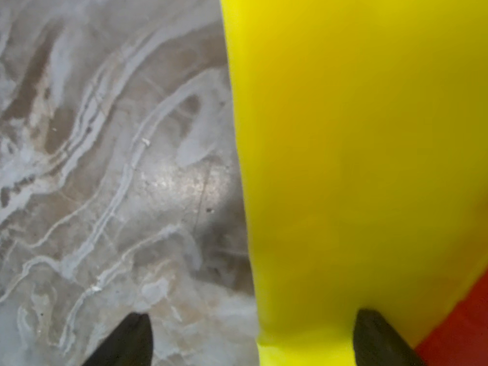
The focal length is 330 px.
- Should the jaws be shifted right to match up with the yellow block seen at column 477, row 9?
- Yes.
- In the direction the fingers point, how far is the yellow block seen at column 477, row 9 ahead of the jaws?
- Approx. 9 millimeters.
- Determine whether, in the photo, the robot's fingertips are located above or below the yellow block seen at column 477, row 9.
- Below.
